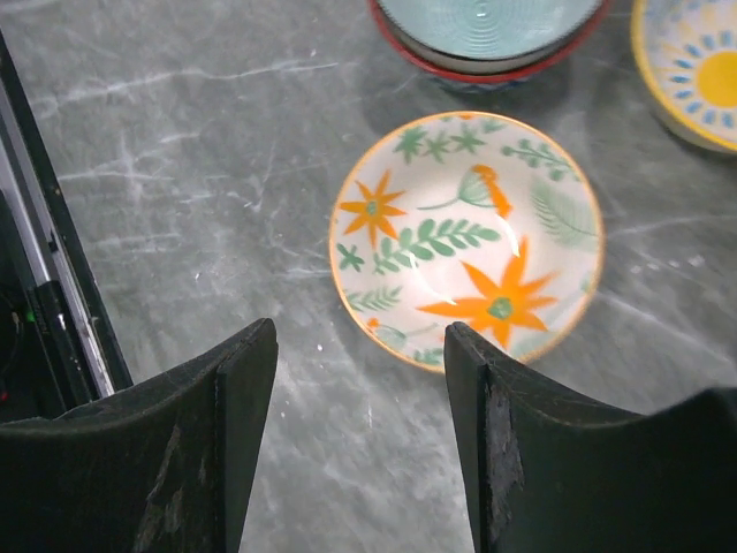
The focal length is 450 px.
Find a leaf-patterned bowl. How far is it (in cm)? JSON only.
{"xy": [466, 219], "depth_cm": 24.8}
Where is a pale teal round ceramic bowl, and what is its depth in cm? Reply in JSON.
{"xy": [477, 29], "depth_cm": 23.5}
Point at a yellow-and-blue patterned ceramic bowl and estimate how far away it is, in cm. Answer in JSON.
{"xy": [684, 39], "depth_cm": 23.8}
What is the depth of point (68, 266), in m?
0.294
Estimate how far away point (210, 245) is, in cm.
28.0
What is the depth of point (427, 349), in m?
0.209
